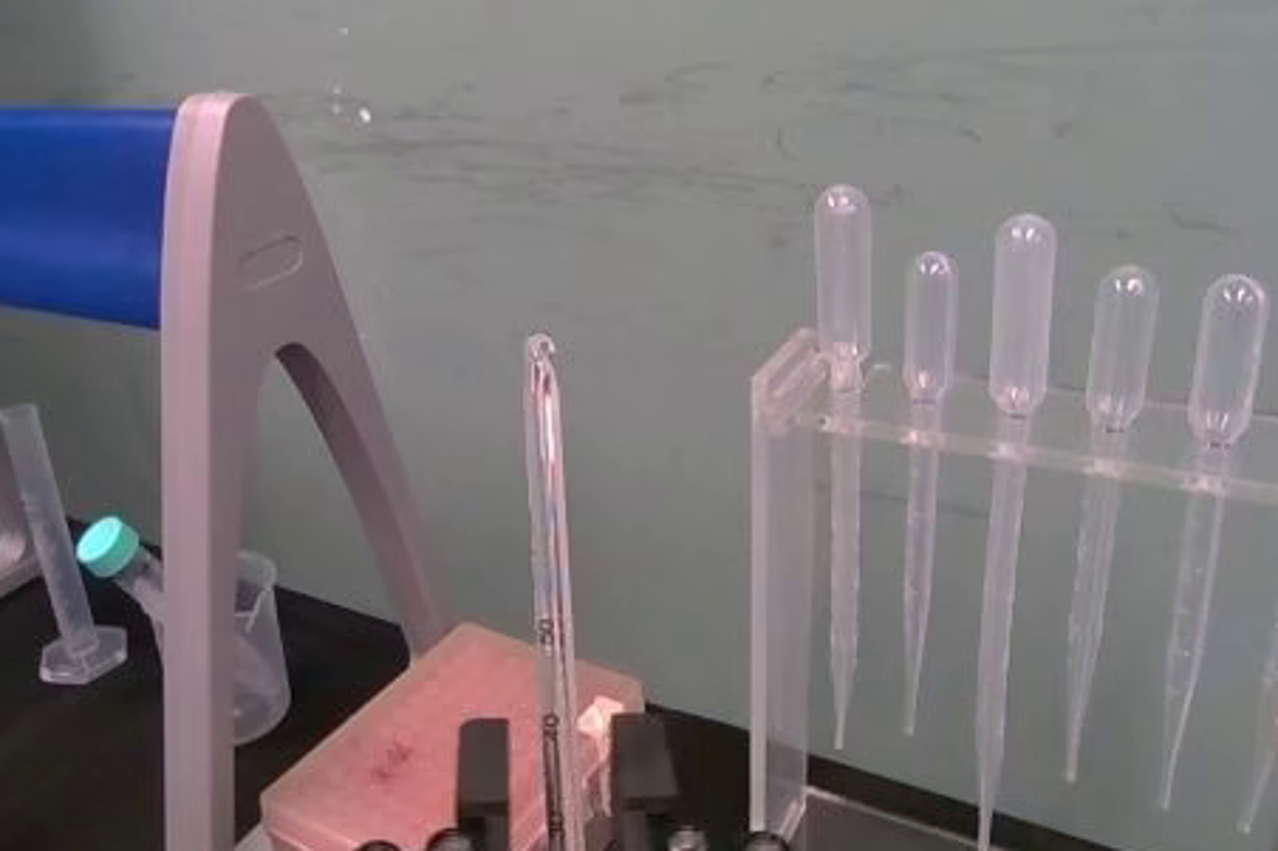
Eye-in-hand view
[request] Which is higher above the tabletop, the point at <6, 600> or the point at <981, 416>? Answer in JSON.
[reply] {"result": "point at <981, 416>"}
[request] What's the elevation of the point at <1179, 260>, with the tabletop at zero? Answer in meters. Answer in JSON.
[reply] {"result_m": 0.136}
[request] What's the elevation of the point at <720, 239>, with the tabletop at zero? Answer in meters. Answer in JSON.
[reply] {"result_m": 0.127}
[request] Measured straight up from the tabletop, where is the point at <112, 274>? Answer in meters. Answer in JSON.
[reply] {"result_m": 0.222}
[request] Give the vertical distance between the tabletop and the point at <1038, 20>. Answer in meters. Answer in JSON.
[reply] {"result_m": 0.249}
